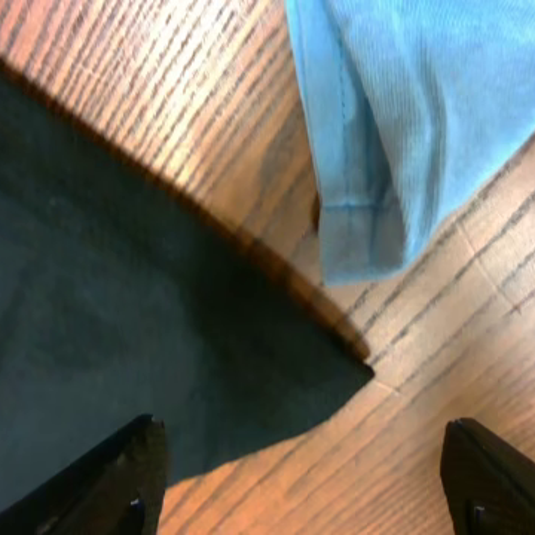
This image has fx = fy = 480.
**Question:** How much further along its pointing direction must the tool tip go to reach the level of the black cloth at (51, 311)?
**Answer:** about 2.2 inches

**Question:** How far does the black cloth at (51, 311) sit to either side of the jaws?
**Answer:** 3.1 inches to the left

